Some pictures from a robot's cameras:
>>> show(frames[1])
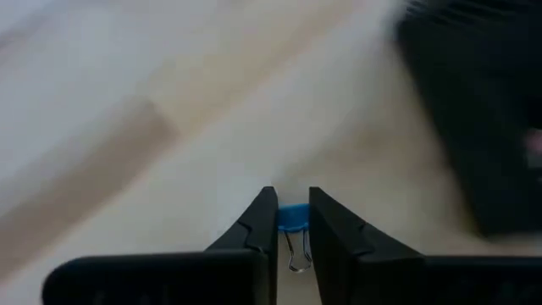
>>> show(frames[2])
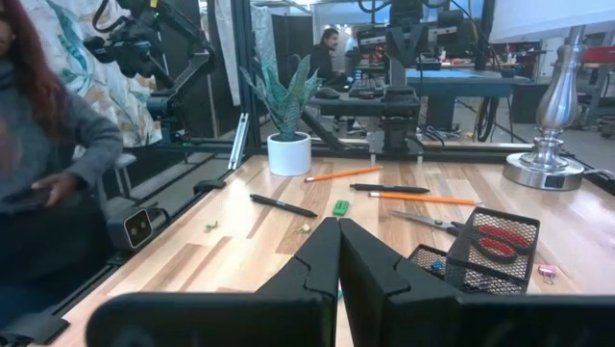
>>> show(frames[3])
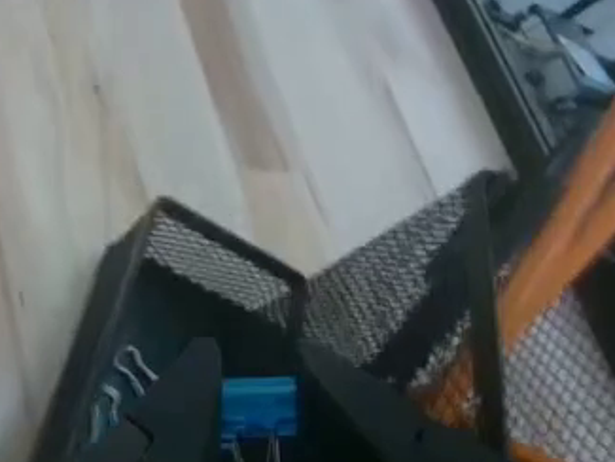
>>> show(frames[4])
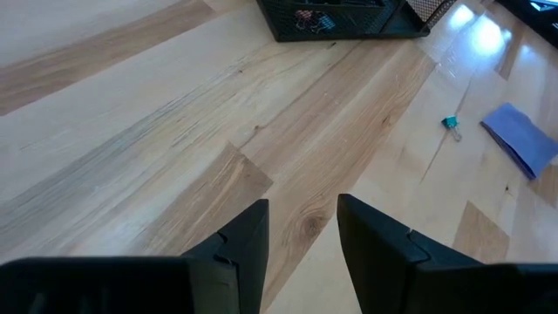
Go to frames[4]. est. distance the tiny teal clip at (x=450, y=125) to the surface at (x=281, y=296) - 23 centimeters
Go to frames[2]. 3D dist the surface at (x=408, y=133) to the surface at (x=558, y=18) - 35 centimeters
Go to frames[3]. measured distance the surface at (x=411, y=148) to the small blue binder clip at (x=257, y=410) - 26 centimeters
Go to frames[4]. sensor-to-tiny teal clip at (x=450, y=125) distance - 27 centimeters
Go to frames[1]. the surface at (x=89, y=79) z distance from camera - 14 centimeters
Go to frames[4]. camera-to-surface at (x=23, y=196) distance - 14 centimeters
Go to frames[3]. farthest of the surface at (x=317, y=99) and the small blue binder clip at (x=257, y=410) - the surface at (x=317, y=99)
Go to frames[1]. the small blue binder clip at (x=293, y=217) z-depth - 10 centimeters
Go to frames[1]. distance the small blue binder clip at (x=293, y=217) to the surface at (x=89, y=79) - 12 centimeters
